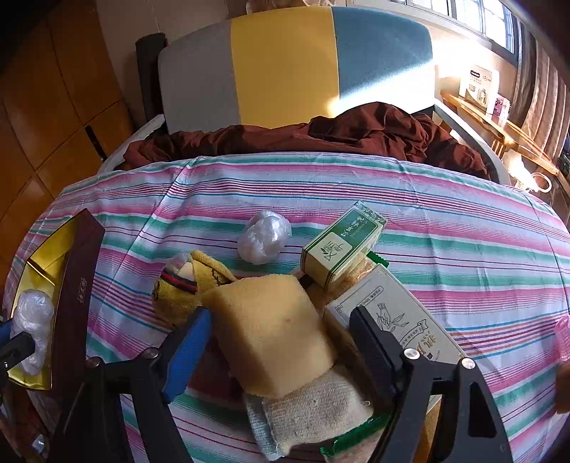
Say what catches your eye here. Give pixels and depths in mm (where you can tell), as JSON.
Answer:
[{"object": "dark red blanket", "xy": [356, 135]}, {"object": "yellow sponge", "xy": [270, 332], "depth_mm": 108}, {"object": "white box", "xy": [402, 321], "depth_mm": 113}, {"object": "rolled yellow sock", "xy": [182, 289], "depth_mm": 144}, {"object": "wooden shelf", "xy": [499, 124]}, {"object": "folded beige sock", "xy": [314, 414], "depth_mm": 95}]

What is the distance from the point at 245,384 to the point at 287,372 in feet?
0.09

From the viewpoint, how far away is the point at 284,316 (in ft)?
0.38

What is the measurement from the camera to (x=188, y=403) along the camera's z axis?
0.13m

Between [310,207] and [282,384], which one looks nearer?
[282,384]

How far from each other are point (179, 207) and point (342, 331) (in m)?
0.26

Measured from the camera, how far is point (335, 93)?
0.61 metres

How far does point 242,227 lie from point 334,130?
0.31 m

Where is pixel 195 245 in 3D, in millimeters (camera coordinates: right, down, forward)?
(-93, -4, 227)

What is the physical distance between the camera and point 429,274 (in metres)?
0.18

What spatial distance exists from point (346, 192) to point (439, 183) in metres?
0.15

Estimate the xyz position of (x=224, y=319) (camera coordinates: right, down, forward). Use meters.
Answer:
(-0.029, 0.038, 0.109)

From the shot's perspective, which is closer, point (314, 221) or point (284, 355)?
point (284, 355)

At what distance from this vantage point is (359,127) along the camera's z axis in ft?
1.22

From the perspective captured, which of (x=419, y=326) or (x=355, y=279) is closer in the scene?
(x=419, y=326)

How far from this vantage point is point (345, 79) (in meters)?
0.56

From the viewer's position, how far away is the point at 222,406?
0.13 meters

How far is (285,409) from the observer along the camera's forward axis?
9.8cm
